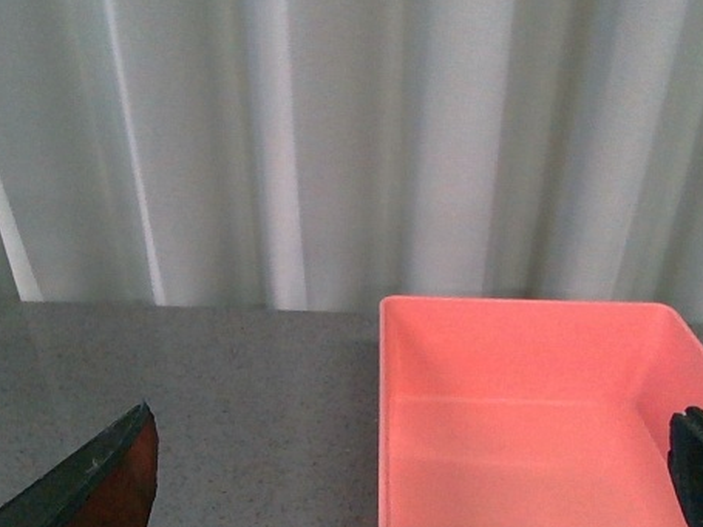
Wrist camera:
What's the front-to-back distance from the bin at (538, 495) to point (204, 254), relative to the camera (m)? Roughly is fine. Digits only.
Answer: 0.23
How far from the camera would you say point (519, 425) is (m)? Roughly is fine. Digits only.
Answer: 0.52
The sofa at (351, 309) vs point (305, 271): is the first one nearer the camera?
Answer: Can't see any sofa
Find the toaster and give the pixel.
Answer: Not in frame
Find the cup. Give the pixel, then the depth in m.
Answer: Not in this picture
